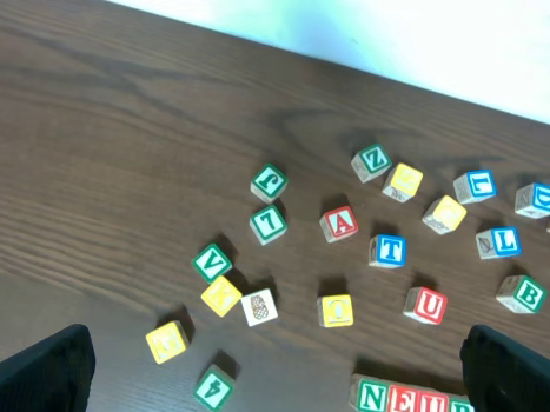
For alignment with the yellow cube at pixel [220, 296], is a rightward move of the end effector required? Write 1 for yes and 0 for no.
0
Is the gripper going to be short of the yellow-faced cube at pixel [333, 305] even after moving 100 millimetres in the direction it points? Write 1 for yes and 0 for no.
1
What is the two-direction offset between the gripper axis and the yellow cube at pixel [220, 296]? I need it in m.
left 0.05 metres / down 0.17 metres
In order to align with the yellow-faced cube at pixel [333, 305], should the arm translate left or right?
right
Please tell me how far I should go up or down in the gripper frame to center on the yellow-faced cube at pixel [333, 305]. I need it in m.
down 0.18 metres
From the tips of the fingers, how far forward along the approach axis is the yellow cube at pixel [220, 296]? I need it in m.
0.23 metres
